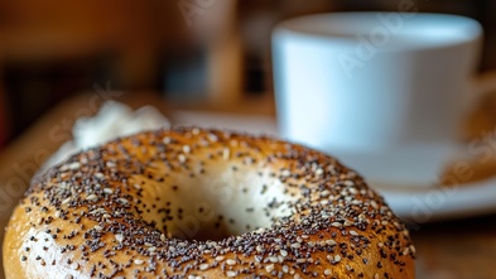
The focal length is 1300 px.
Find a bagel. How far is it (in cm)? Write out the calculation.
Location: (207, 260)
Edge pixels: (3, 249), (412, 268)
Apparent size = sqrt((412 - 3)^2 + (268 - 249)^2) = 409 px
Physical size: about 10.8 cm
Distance from the camera = focal length * physical size / apparent size = 1300 * 10.8 / 409 = 34.3 cm
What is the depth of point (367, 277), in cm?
34.5
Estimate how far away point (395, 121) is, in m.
0.493
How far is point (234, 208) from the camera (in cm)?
38.7
